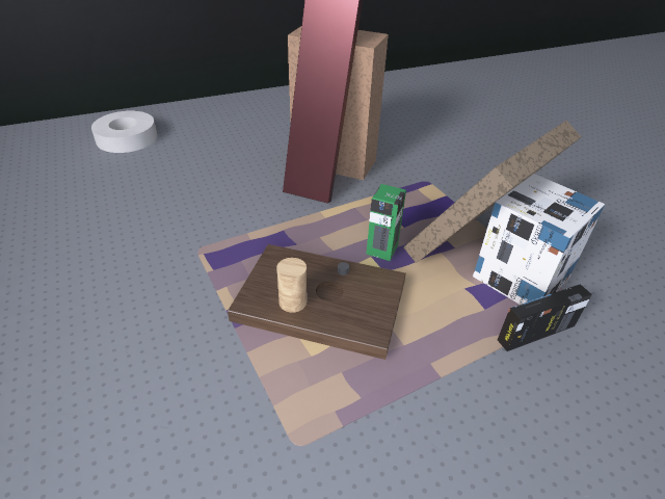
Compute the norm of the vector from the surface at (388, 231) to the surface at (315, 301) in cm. ~8.8 cm.
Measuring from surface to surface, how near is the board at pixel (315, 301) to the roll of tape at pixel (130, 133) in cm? ~24.4 cm.
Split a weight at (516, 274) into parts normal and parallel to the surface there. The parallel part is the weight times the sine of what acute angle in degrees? ~90 degrees.
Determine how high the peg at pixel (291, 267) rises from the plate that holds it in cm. ~3.6 cm.
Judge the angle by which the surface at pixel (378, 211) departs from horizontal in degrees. ~90 degrees.
